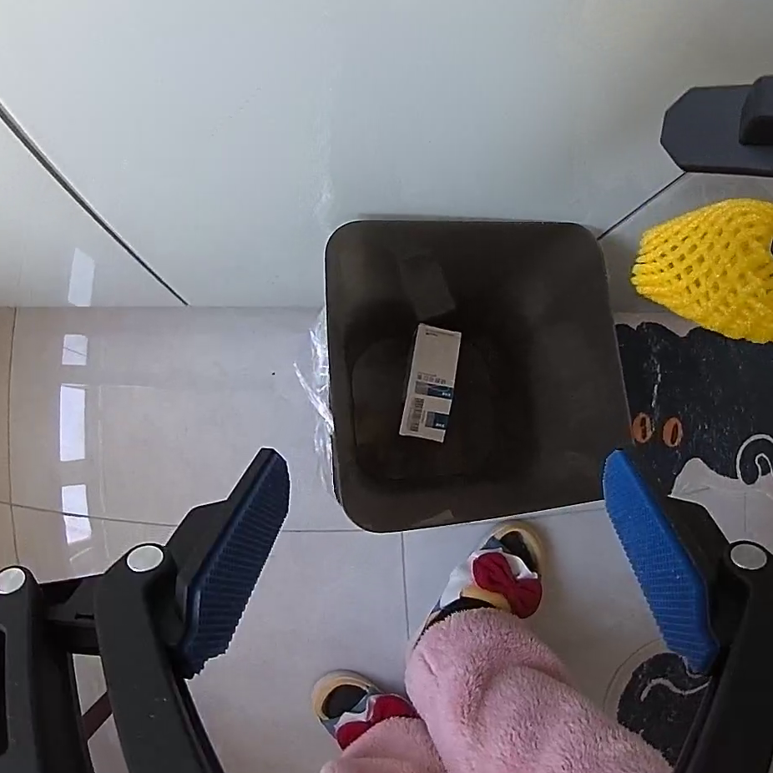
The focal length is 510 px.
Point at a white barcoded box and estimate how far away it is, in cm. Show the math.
Pixel: (431, 390)
Endpoints: (421, 438), (441, 328)
Size in the image = √((441 − 421)² + (438 − 328)²) = 112 px
True size ≈ 11.0 cm
Distance from the camera = focal length × true size ÷ size in the image = 510 × 11.0 ÷ 112 = 50.1 cm
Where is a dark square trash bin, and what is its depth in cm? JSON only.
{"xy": [475, 369], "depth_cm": 54.1}
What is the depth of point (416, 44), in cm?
17.8
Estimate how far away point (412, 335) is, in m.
0.525
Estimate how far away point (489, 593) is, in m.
0.567
